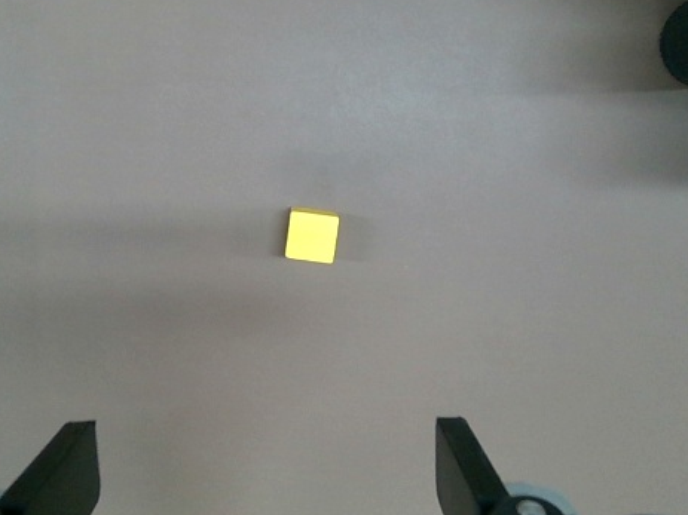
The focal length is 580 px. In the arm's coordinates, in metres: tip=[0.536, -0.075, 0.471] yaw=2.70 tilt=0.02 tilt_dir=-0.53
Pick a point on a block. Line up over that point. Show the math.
Block: pixel (312, 238)
Spot straight below the gripper: (300, 231)
Gap right in the image ≈ 0.012 m
Gap up in the image ≈ -0.007 m
Image right, in the arm's axes = (cos(yaw), sin(yaw)) = (cos(2.70), sin(2.70)) = (-0.904, 0.427)
Image up, in the arm's axes = (-sin(yaw), cos(yaw)) = (-0.427, -0.904)
Move = gap right · image right + gap up · image up = 0.012 · (-0.904, 0.427) + (-0.007) · (-0.427, -0.904) = (-0.008, 0.011) m
Goal = tip + move = (0.536, -0.075) + (-0.008, 0.011) = (0.528, -0.064) m
Length of the move = √((-0.008)² + 0.011²) = 0.014 m
Lined up before moving (within 0.02 m)? 0.014 < 0.02, so yes
